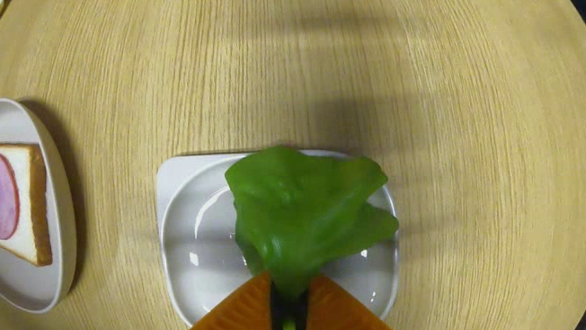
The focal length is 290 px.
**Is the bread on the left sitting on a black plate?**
No, the plate is white.

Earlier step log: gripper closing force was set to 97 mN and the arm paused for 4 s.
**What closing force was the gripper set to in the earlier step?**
The gripper closing force was set to 97 mN.

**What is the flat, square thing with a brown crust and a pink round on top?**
A slice of bread

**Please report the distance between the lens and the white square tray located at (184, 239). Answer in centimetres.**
The distance from the camera to the white square tray located at (184, 239) is 17.3 centimetres.

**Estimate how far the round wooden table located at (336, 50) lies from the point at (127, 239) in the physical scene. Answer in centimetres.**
The 3D distance between the point at (127, 239) and the round wooden table located at (336, 50) comes to 20.9 centimetres.

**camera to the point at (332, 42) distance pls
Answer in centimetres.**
Relative to the camera, the point at (332, 42) sits at a depth of 18.7 centimetres.

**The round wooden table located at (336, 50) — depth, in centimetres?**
The round wooden table located at (336, 50) sits 18.6 centimetres from the camera.

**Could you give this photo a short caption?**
Gripper holding a green leaf above a dish

